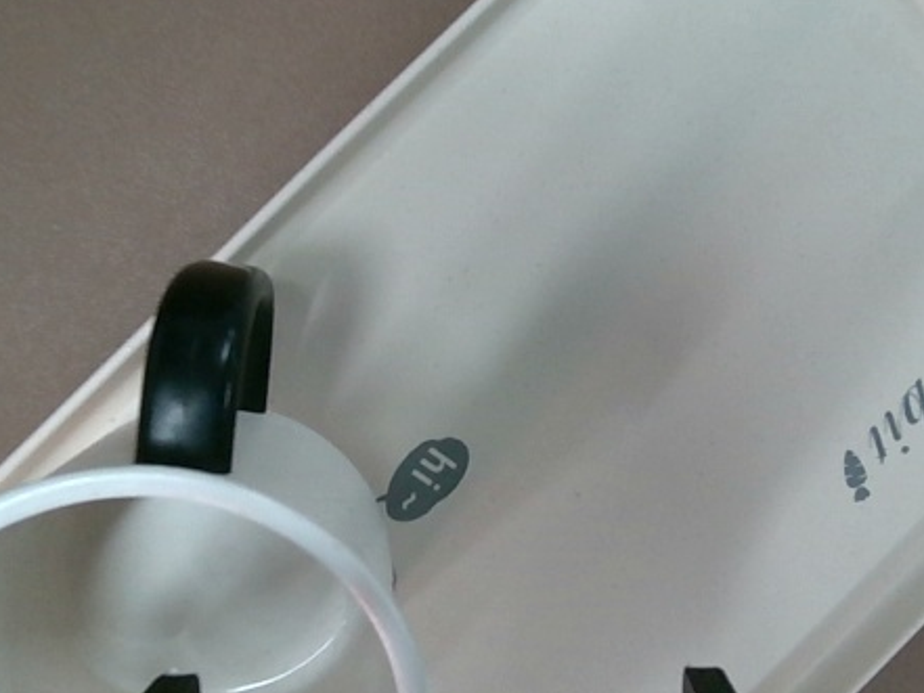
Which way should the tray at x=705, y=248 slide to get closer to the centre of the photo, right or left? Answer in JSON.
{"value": "left"}
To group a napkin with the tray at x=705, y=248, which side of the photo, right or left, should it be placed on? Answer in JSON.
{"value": "right"}
